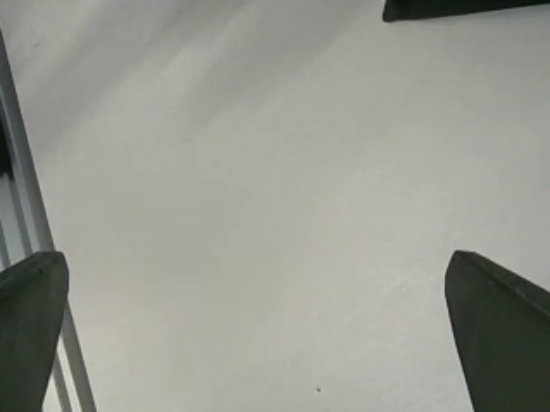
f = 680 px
Ranking the spot at pixel <430, 328> and the spot at pixel <112, 362> by distance from the camera, which comes out farther?
the spot at pixel <112, 362>

Please report the distance between the lens and the spot at pixel <438, 392>. Round it.
34 centimeters

Would you say the spot at pixel <68, 133> is behind the spot at pixel <442, 85>, depth-wise, from the camera's view? Answer yes or no.
yes

Report the depth value at the spot at pixel <283, 359>. Round it.
40 centimeters

Distance of the spot at pixel <52, 66> from the lens? Round it.
62 centimeters

